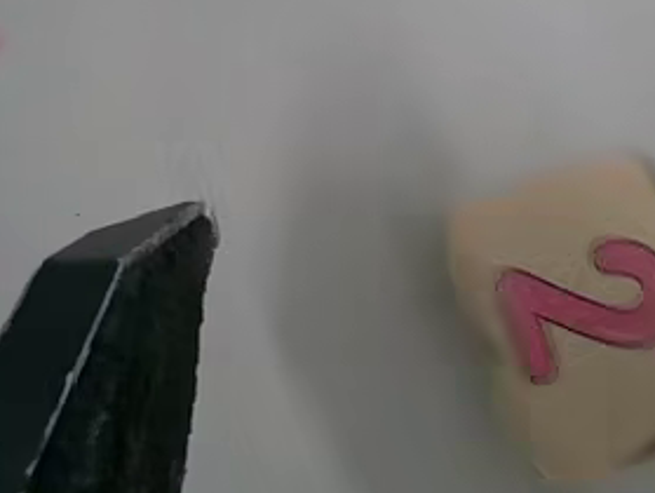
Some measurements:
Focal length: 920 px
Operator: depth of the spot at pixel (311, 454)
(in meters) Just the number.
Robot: 0.114
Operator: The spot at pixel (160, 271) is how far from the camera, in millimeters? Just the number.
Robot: 90
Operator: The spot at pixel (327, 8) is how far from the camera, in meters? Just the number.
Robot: 0.130
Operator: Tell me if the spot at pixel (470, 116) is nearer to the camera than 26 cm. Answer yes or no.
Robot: Yes.
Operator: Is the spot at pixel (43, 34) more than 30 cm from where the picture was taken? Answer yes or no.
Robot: No.
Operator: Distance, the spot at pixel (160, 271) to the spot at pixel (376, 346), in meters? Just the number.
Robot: 0.036
